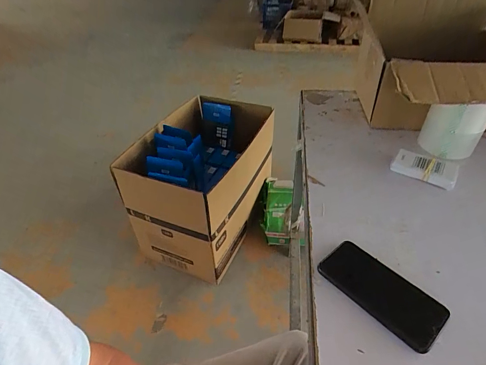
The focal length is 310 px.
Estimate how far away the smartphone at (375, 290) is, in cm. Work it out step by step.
Edges: (328, 254), (437, 336)
Physical span parallel to the image plane ≈ 18.4 cm
Span in pixels = √((437 - 328)² + (336 - 254)²) = 136 px
Distance from the camera = focal length × physical span / span in pixels = 310 × 18.4 / 136 = 41.9 cm
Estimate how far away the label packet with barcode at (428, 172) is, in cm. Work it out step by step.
Edges: (393, 158), (456, 180)
Physical span parallel to the image plane ≈ 13.0 cm
Span in pixels = √((456 - 393)² + (180 - 158)²) = 67 px
Distance from the camera = focal length × physical span / span in pixels = 310 × 13.0 / 67 = 60.1 cm
